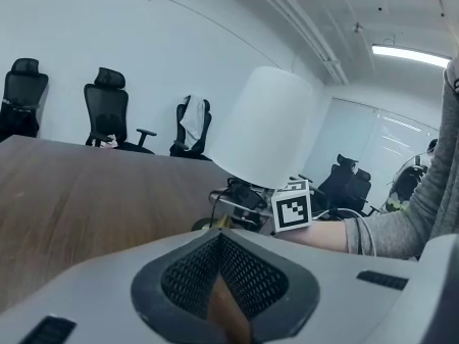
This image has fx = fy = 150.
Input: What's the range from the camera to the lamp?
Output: Around 0.210 m
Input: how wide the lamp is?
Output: Around 0.130 m
